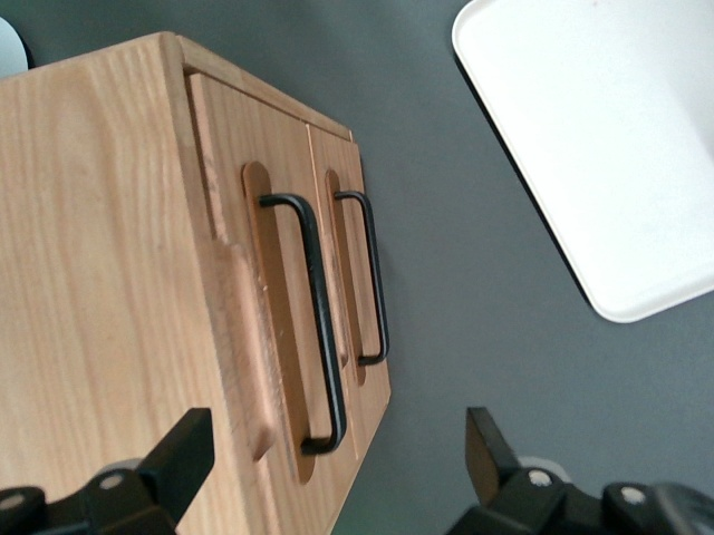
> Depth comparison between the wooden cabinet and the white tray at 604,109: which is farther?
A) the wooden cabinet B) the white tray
B)
